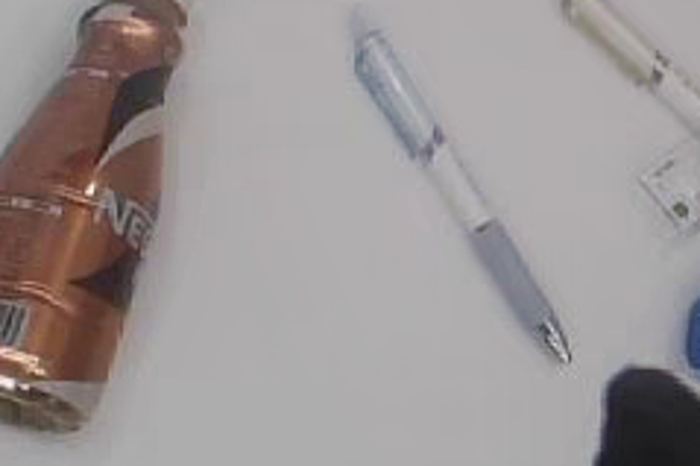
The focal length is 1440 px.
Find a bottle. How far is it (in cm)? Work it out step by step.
Position in the image: (27, 326)
Edges: (4, 155), (155, 211)
Apparent size = sqrt((155 - 4)^2 + (211 - 155)^2) = 161 px
Actual size ≈ 5.1 cm
Distance from the camera = focal length * actual size / apparent size = 1440 * 5.1 / 161 = 45.6 cm
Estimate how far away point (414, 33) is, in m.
0.550
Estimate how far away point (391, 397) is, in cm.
49.6
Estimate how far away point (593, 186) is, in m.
0.537
